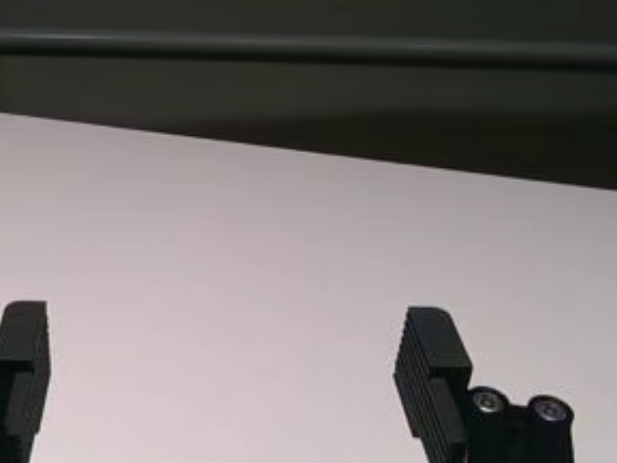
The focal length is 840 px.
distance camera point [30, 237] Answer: 37.5 cm
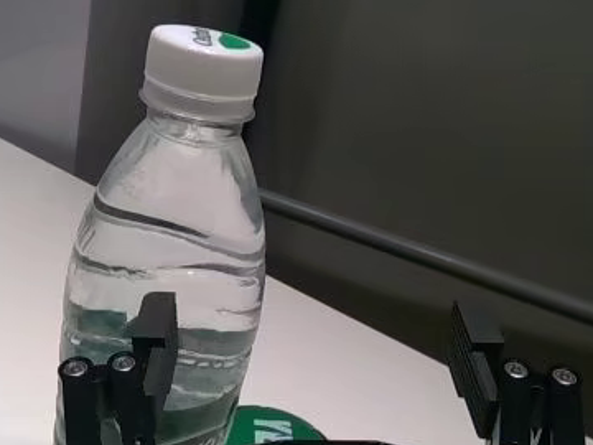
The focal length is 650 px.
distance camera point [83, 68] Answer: 62.0 cm
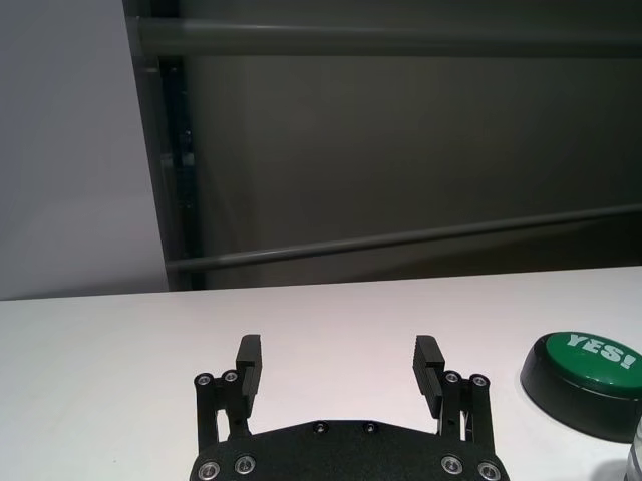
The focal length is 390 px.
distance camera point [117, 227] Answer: 45.9 cm
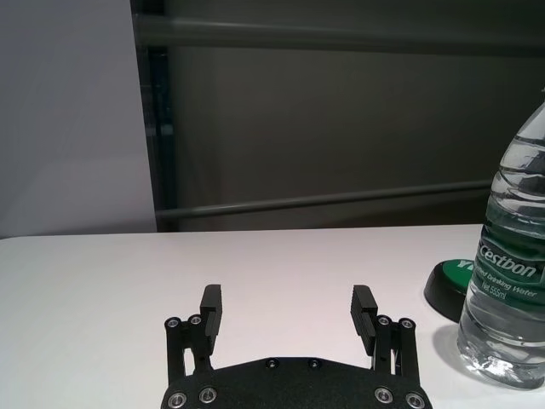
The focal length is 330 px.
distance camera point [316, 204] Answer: 73.0 cm
